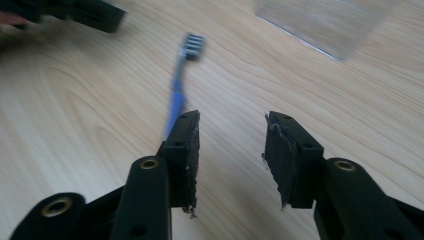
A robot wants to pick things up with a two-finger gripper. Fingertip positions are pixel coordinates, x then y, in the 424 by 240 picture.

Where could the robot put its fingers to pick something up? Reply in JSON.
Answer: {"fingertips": [[171, 50], [210, 57]]}

